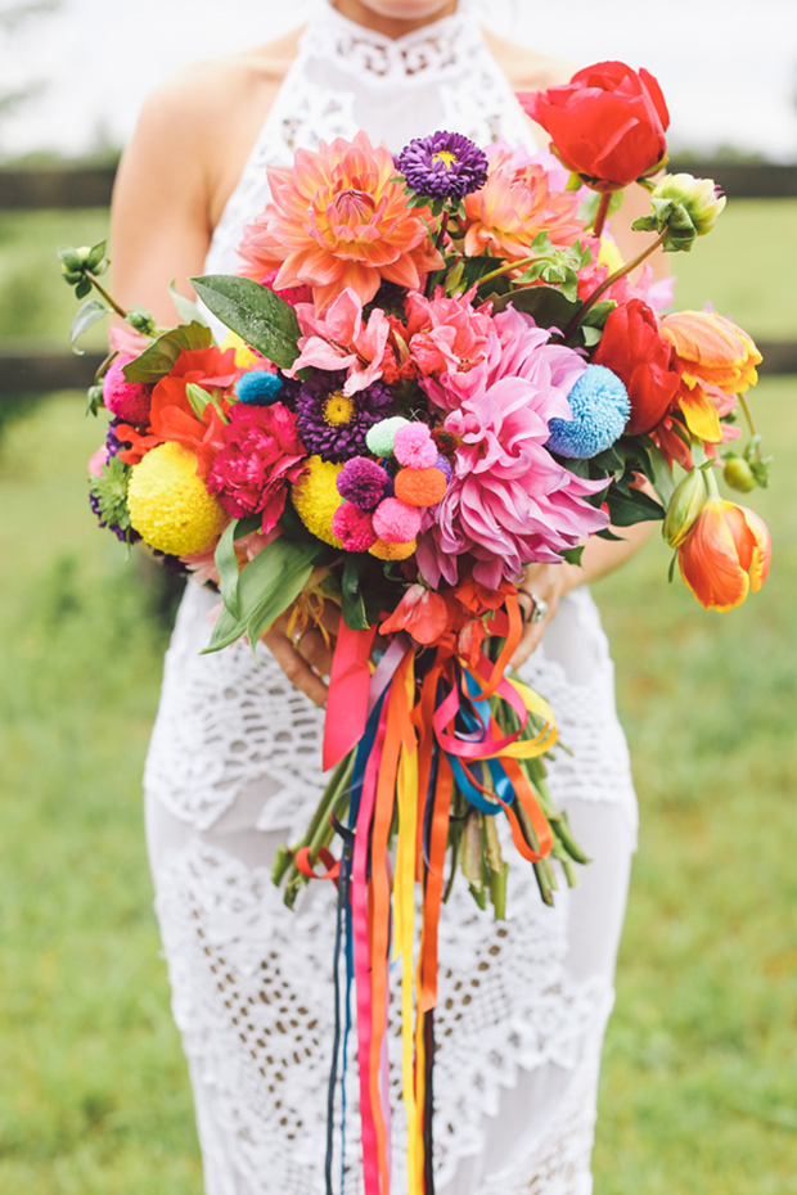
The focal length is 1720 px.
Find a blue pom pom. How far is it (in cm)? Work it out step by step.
Pixel: (591, 415)
Edge pixels: (567, 455), (616, 374)
Apparent size = sqrt((616 - 567)^2 + (455 - 374)^2) = 95 px
Actual size: about 5.8 cm
Distance from the camera = focal length * actual size / apparent size = 1720 * 5.8 / 95 = 105.0 cm
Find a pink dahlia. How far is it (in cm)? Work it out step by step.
Pixel: (510, 465)
Edge pixels: (487, 584), (536, 327)
Apparent size = sqrt((536 - 487)^2 + (584 - 327)^2) = 262 px
Actual size: about 16.0 cm
Distance from the camera = focal length * actual size / apparent size = 1720 * 16.0 / 262 = 105.0 cm
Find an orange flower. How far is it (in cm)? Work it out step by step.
Pixel: (341, 225)
Edge pixels: (251, 225), (426, 228)
Apparent size = sqrt((426 - 251)^2 + (228 - 225)^2) = 175 px
Actual size: about 10.8 cm
Distance from the camera = focal length * actual size / apparent size = 1720 * 10.8 / 175 = 106.1 cm
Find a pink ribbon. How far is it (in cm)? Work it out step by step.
Pixel: (347, 694)
Edge pixels: (333, 766), (358, 631)
Apparent size = sqrt((358 - 333)^2 + (766 - 631)^2) = 137 px
Actual size: about 9.4 cm
Distance from the camera = focal length * actual size / apparent size = 1720 * 9.4 / 137 = 118.0 cm
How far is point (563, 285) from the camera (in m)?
1.071
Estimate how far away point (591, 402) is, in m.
1.057
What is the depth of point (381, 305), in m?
1.097
